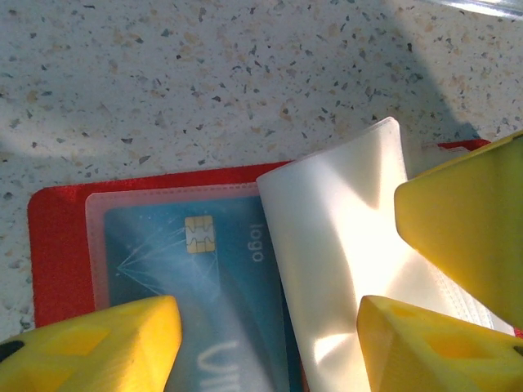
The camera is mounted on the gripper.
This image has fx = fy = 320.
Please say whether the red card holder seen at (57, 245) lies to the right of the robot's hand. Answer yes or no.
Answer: no
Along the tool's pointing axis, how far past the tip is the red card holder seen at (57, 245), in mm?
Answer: 6
